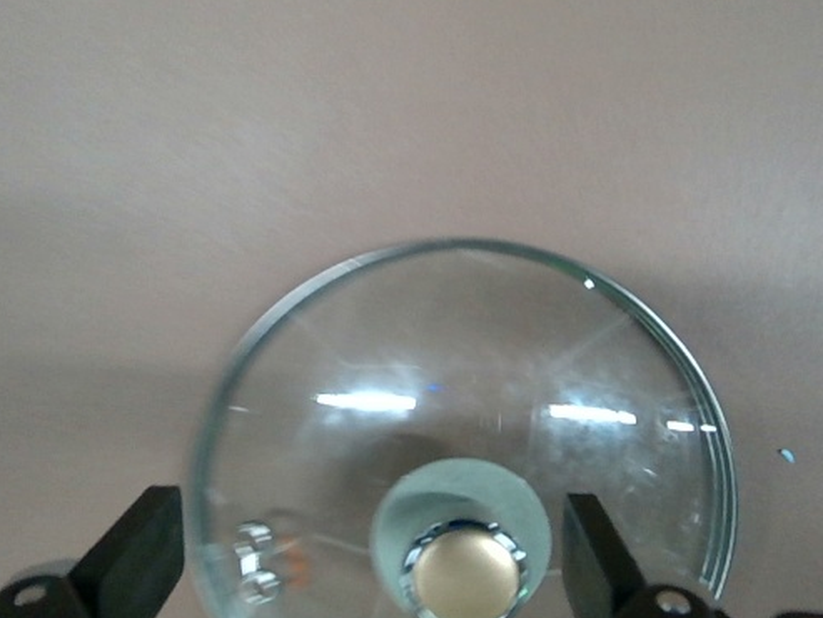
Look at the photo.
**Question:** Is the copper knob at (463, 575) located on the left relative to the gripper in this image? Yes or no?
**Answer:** no

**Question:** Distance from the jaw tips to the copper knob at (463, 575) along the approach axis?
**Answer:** 6.2 cm

